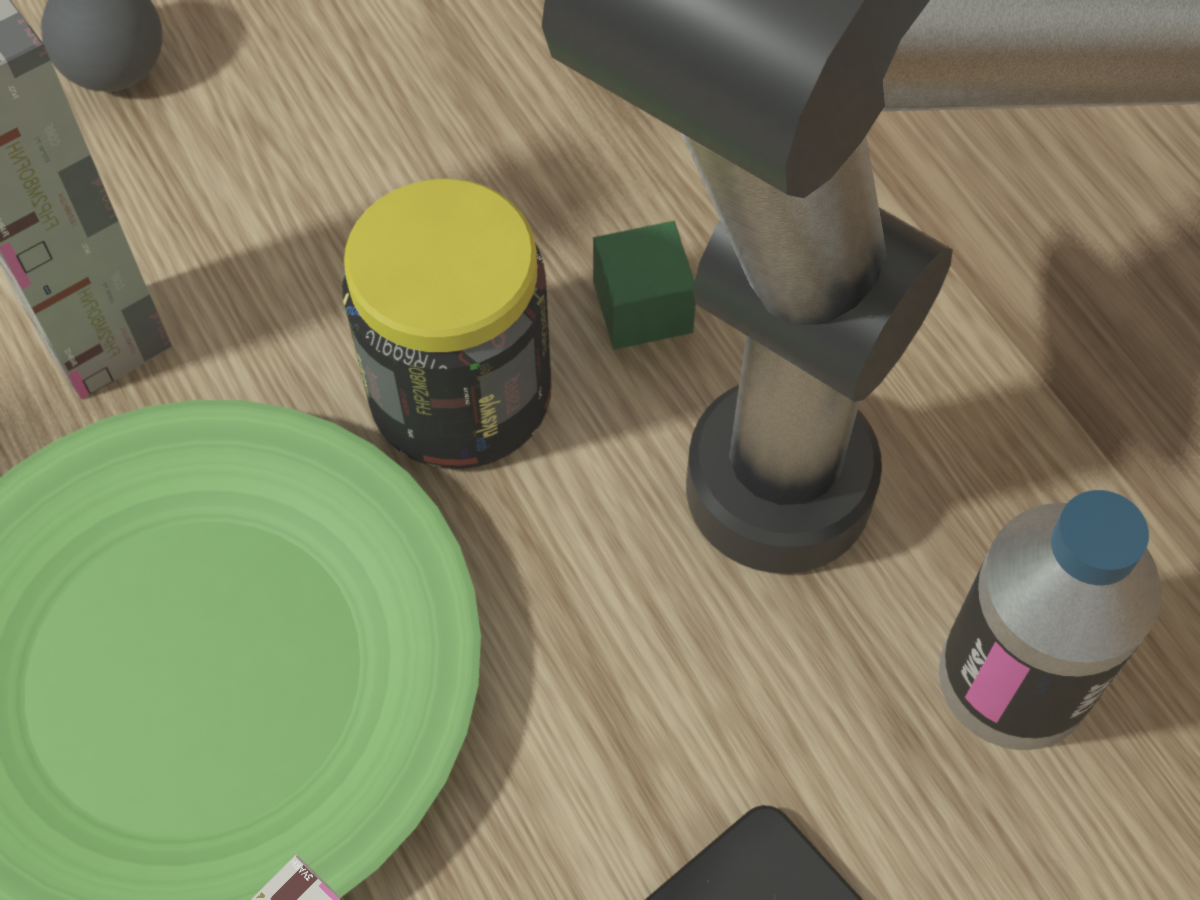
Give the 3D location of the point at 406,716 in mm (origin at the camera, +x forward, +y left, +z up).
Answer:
(678, 77, -106)

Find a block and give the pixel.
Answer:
(644, 284)

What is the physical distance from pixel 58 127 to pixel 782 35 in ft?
1.199

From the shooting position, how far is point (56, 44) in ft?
2.639

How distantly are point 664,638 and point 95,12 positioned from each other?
1.305 ft

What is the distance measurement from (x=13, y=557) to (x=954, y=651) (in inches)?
15.30

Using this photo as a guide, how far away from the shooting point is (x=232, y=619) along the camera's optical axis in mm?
706

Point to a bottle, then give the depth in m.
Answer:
[1050,620], 0.593 m

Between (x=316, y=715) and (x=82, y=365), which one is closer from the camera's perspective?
(x=316, y=715)

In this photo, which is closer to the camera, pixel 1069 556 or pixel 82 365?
pixel 1069 556

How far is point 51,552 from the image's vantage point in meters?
0.715

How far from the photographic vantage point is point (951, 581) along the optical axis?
71.8 cm

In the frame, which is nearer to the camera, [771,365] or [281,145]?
[771,365]

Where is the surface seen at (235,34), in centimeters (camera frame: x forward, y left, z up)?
(86.2, 18.5, 21.1)

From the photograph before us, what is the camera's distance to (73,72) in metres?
0.811

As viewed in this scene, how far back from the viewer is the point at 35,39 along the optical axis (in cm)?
59.4

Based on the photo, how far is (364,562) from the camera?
0.713 meters

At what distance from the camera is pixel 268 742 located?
0.681m

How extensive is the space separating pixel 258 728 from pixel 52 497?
137 millimetres
